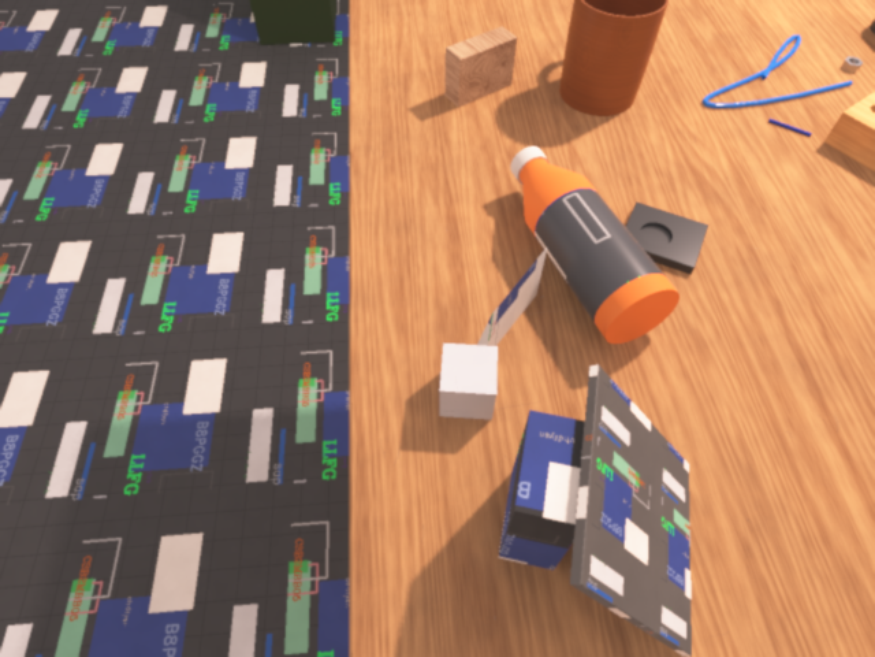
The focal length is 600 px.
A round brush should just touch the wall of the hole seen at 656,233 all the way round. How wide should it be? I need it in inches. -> 1.0in.
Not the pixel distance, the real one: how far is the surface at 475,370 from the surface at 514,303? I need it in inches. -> 2.6in.
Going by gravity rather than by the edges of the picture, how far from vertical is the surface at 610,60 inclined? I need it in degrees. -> 1°.
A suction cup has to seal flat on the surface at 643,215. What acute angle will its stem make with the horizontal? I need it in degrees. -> 89°.
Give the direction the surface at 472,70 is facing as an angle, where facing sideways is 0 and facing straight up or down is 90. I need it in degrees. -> 0°.
